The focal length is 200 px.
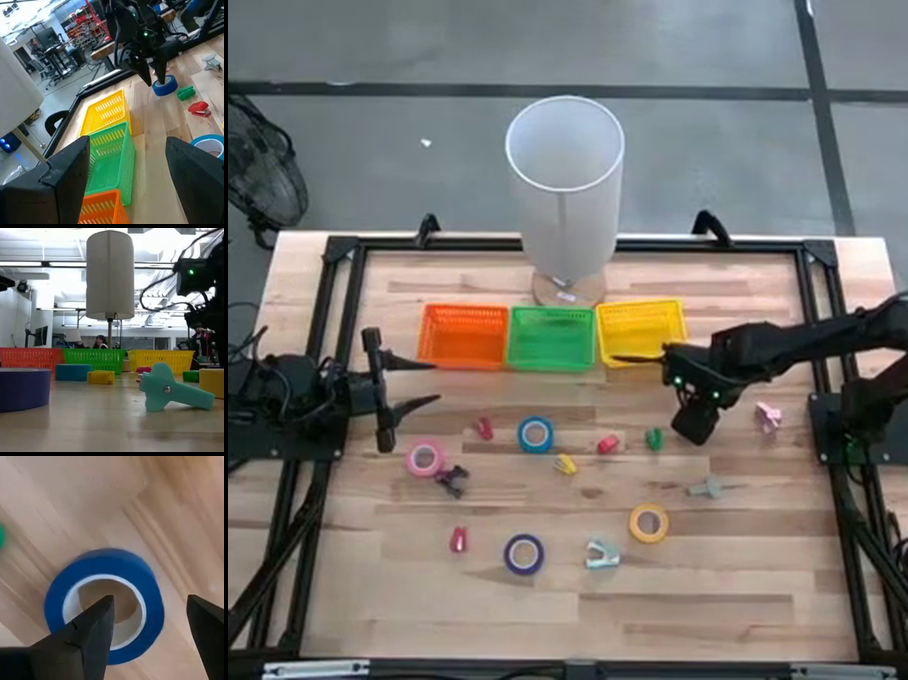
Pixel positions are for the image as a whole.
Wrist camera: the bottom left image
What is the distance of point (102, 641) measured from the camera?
82 millimetres

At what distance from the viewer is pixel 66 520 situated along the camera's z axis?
12.1 cm

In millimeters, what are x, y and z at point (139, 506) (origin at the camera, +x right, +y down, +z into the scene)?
(16, -35, 115)

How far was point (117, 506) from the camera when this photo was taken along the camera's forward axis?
11.6cm

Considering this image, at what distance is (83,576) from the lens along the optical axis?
10.2 cm

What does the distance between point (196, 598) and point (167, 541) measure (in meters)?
0.04

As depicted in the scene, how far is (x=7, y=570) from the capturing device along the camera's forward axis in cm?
13.2

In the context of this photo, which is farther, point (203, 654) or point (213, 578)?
point (213, 578)

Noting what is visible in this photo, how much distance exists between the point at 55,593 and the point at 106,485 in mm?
65

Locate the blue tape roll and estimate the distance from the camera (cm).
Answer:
[150, 605], 10.2 cm

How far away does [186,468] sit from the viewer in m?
0.11

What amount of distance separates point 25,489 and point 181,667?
154 millimetres

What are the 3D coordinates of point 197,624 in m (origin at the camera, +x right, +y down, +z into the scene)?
(0.039, 0.026, 0.088)

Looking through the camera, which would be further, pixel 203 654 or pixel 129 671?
pixel 129 671

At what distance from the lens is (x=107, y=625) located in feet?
0.29

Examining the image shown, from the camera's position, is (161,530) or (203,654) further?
(161,530)

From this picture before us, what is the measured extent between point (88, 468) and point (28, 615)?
0.10 metres

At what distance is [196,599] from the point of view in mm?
94
